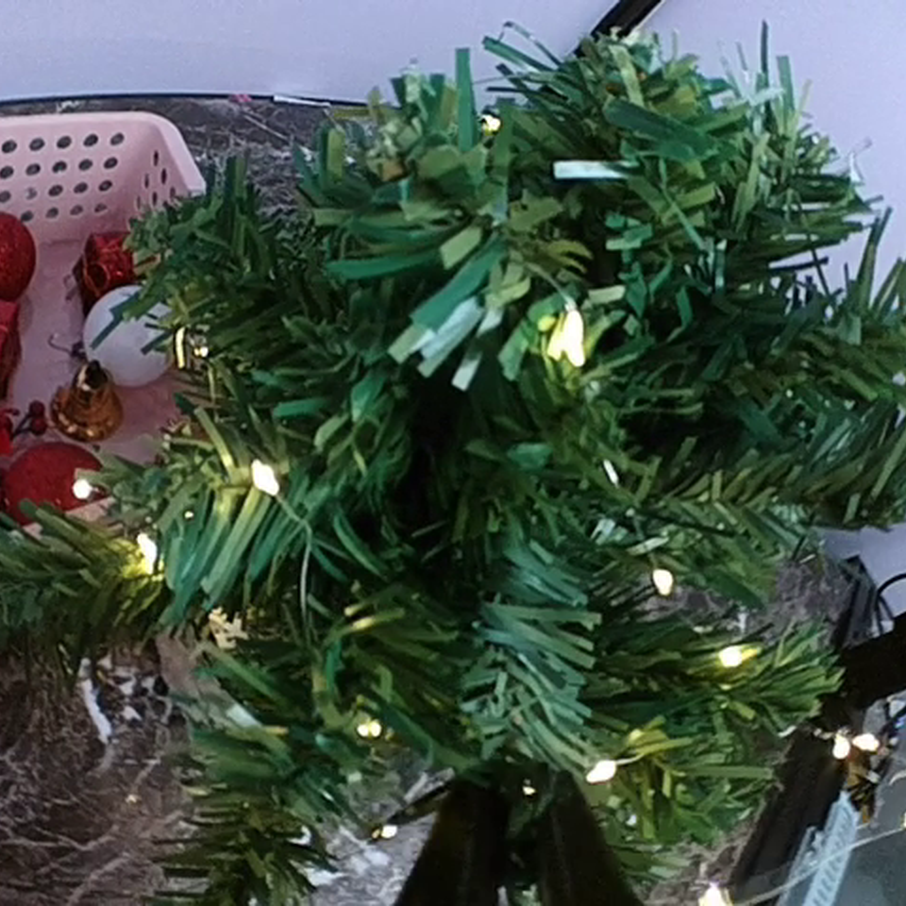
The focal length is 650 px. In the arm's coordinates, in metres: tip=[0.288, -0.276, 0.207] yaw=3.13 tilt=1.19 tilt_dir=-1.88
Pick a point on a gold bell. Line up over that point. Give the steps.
Gold bell: at (87, 399)
Where the gripper would land: (225, 834)
Offset right in the picture ≈ -0.109 m
Offset up in the picture ≈ 0.161 m
Picture right, in the arm's axes = (cos(yaw), sin(yaw)) = (cos(3.13), sin(3.13)) = (-1.000, 0.012)
Picture up, in the arm's axes = (-sin(yaw), cos(yaw)) = (-0.012, -1.000)
Move = offset right × picture right + offset up × picture up = -0.109 × (-1.000, 0.012) + 0.161 × (-0.012, -1.000) = (0.107, -0.162) m
Target = tip + move = (0.288, -0.276) + (0.107, -0.162) = (0.395, -0.438) m
Distance to move = √(0.107² + (-0.162)²) = 0.194 m
Lined up already (within 0.02 m)? 0.194 ≥ 0.02, so no
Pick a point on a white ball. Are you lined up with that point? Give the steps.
White ball: at (129, 340)
Where the gripper would land: (225, 834)
Offset right in the picture ≈ -0.101 m
Offset up in the picture ≈ 0.188 m
Picture right, in the arm's axes = (cos(yaw), sin(yaw)) = (cos(3.13), sin(3.13)) = (-1.000, 0.012)
Picture up, in the arm's axes = (-sin(yaw), cos(yaw)) = (-0.012, -1.000)
Move = offset right × picture right + offset up × picture up = -0.101 × (-1.000, 0.012) + 0.188 × (-0.012, -1.000) = (0.099, -0.189) m
Target = tip + move = (0.288, -0.276) + (0.099, -0.189) = (0.387, -0.465) m
Distance to move = √(0.099² + (-0.189)²) = 0.213 m
Lined up (within 0.02 m)? 0.213 ≥ 0.02, so no
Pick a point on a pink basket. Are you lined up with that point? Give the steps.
Pink basket: at (63, 161)
Where the gripper would land: (225, 834)
Offset right in the picture ≈ -0.182 m
Offset up in the picture ≈ 0.261 m
Picture right, in the arm's axes = (cos(yaw), sin(yaw)) = (cos(3.13), sin(3.13)) = (-1.000, 0.012)
Picture up, in the arm's axes = (-sin(yaw), cos(yaw)) = (-0.012, -1.000)
Move = offset right × picture right + offset up × picture up = -0.182 × (-1.000, 0.012) + 0.261 × (-0.012, -1.000) = (0.179, -0.263) m
Target = tip + move = (0.288, -0.276) + (0.179, -0.263) = (0.467, -0.539) m
Distance to move = √(0.179² + (-0.263)²) = 0.318 m
Lined up (within 0.02 m)? 0.318 ≥ 0.02, so no
